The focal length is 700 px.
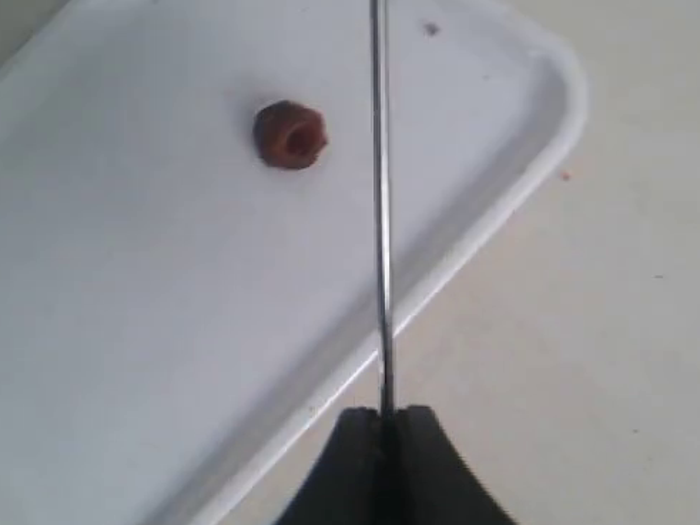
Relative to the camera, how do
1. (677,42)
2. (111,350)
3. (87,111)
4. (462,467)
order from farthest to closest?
1. (87,111)
2. (111,350)
3. (677,42)
4. (462,467)

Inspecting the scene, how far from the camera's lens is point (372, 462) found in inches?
3.81

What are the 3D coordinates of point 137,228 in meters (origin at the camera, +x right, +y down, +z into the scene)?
(-0.078, -0.012, 0.263)

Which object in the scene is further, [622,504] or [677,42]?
[677,42]

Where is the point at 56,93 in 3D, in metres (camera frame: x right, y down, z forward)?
(-0.119, -0.069, 0.292)

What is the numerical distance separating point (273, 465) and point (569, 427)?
0.09 meters

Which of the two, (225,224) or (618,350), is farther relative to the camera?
(225,224)

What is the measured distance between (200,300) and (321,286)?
0.145 feet

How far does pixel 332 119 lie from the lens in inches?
10.05

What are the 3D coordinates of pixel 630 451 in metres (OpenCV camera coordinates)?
(0.081, 0.054, 0.201)

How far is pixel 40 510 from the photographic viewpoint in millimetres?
243

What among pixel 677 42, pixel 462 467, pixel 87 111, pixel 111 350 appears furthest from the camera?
pixel 87 111

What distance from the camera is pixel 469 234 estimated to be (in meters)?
0.22

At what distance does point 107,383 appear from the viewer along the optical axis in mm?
250

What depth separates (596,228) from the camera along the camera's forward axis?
8.72 inches

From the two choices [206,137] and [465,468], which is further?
[206,137]

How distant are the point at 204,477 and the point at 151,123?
134 millimetres

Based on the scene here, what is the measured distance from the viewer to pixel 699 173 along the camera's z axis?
218mm

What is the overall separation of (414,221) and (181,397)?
0.10 metres

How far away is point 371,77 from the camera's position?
25.5 cm

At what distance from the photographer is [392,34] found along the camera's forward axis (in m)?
0.26

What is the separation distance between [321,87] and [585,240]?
110 millimetres

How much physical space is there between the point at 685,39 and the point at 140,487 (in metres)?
0.23
